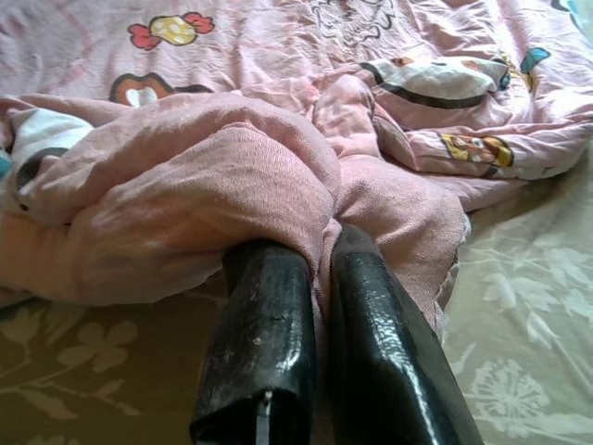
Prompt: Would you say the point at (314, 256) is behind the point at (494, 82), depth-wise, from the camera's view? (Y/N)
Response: N

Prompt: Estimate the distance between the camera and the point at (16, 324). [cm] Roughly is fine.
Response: 30

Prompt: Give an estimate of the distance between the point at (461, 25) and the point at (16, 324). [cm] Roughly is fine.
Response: 66

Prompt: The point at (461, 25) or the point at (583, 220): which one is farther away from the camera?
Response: point at (461, 25)

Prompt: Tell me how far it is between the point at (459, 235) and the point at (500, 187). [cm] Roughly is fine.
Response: 31

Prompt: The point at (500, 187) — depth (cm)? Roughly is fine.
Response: 39

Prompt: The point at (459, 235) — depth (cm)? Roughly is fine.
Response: 13

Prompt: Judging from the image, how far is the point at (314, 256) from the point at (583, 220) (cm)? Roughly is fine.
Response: 46

